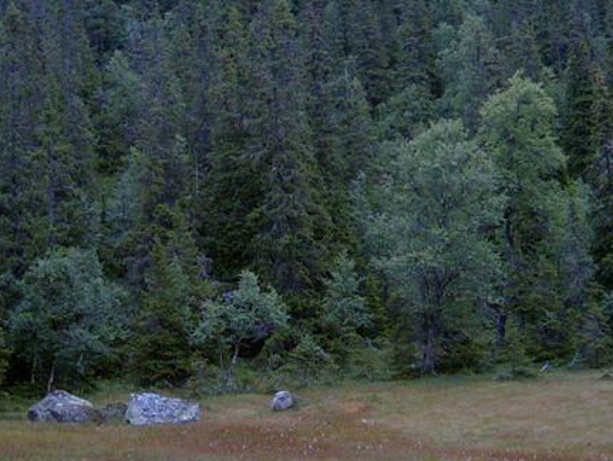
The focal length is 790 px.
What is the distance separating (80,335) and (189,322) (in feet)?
25.9

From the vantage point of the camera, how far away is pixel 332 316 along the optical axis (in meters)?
53.1

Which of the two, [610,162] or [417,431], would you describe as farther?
[610,162]

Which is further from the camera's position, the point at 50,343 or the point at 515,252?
the point at 515,252

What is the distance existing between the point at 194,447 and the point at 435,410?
14175 millimetres

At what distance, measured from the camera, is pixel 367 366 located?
51.0 metres

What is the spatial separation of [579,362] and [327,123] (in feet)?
104

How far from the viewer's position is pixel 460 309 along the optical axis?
4965 cm

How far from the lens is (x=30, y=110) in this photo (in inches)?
2433

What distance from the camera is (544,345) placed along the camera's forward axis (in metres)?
53.3

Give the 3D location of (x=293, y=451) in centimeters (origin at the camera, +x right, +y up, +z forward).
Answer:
(-49, -820, 2964)

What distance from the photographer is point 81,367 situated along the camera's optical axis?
4472 centimetres

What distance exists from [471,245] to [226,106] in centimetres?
3122

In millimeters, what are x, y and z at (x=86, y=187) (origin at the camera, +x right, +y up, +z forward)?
(-19006, 3743, 67258)

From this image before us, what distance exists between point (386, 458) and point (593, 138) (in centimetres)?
5308

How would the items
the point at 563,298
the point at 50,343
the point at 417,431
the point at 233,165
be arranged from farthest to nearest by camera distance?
the point at 233,165 → the point at 563,298 → the point at 50,343 → the point at 417,431

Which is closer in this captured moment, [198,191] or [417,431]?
[417,431]

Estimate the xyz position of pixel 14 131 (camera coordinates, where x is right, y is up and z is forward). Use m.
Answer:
(-21.53, 7.30, 57.27)

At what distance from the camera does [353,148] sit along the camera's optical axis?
76423 millimetres

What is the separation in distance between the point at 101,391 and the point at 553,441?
2507 centimetres

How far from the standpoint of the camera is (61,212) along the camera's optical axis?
5837cm

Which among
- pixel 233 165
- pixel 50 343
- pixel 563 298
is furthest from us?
pixel 233 165

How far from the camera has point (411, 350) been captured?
49.6m
